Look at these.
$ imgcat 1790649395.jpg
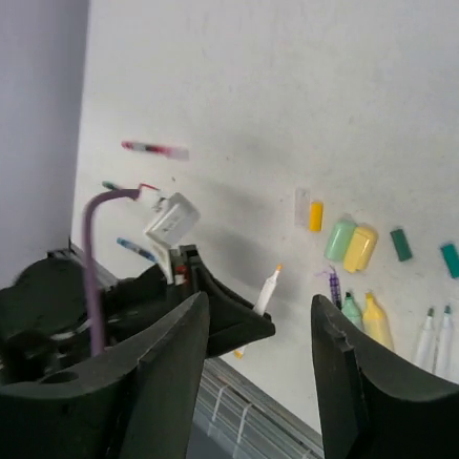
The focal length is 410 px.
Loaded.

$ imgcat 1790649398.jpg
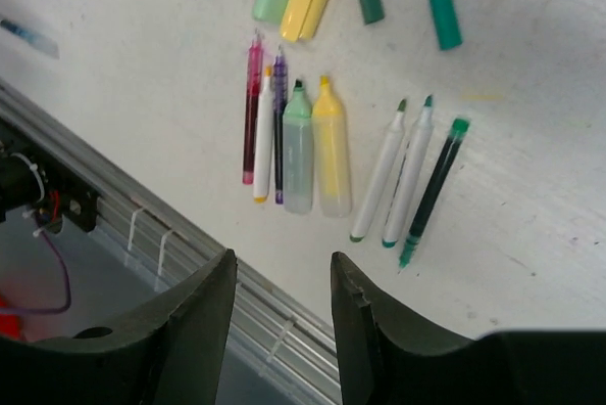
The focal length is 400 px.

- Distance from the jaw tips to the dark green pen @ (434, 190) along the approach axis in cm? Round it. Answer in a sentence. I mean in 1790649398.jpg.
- The forward distance from the fingertips along the gripper's pointing direction to the dark green pen @ (434, 190) is 10 centimetres.
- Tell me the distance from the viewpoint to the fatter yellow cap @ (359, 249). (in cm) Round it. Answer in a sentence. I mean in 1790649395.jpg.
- By my estimate, the fatter yellow cap @ (359, 249) is 41 centimetres from the camera.
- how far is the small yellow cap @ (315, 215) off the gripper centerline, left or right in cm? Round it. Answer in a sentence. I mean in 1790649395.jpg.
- In the left-right direction, the small yellow cap @ (315, 215) is displaced from the claw by 5 centimetres right.
